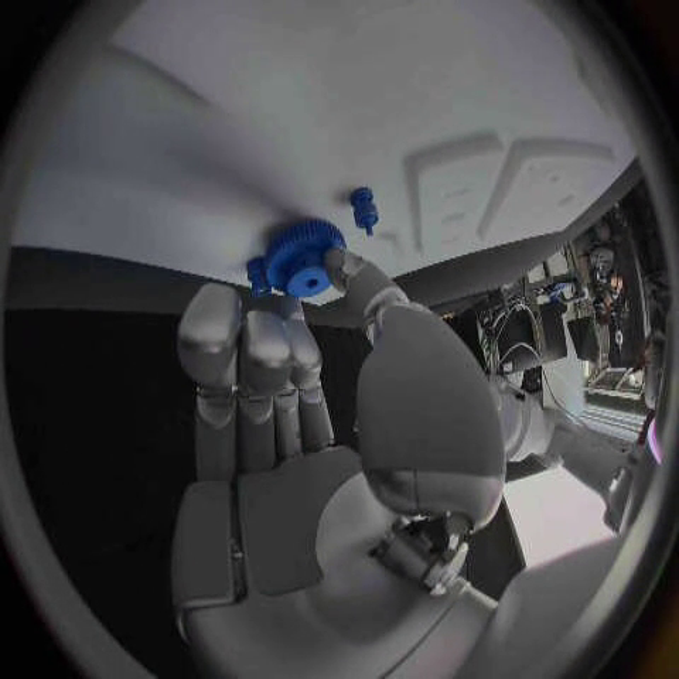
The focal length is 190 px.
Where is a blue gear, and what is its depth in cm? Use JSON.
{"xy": [299, 255], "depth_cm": 12.2}
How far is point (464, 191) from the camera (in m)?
0.09
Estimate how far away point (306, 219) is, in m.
0.11
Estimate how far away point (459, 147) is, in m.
0.06
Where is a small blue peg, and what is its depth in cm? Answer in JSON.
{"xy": [364, 208], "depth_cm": 9.5}
